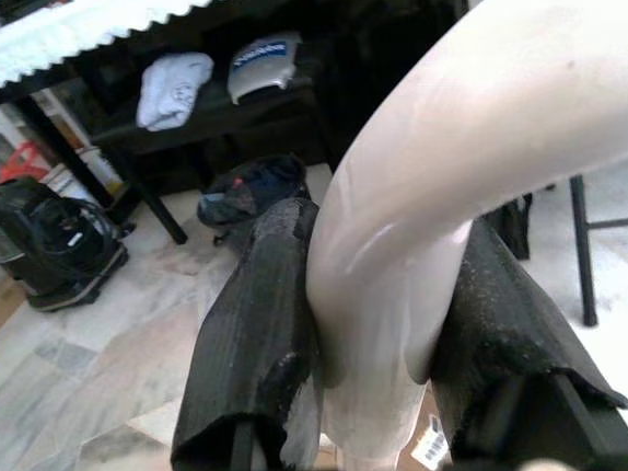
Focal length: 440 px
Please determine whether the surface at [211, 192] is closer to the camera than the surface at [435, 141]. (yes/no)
No
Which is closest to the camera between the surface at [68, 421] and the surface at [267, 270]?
Checking the surface at [68, 421] against the surface at [267, 270], the one with less depth is the surface at [267, 270].
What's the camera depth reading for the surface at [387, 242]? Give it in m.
The surface at [387, 242] sits 0.060 metres from the camera.
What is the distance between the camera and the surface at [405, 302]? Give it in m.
The surface at [405, 302] sits 0.060 metres from the camera.
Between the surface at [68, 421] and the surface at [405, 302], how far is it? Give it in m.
The actual distance between the surface at [405, 302] and the surface at [68, 421] is close to 1.211 metres.
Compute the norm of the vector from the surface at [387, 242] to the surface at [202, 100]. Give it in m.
From the surface at [387, 242] to the surface at [202, 100] it is 1.063 metres.
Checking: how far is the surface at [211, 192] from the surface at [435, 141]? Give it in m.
The surface at [211, 192] and the surface at [435, 141] are 1.023 metres apart.
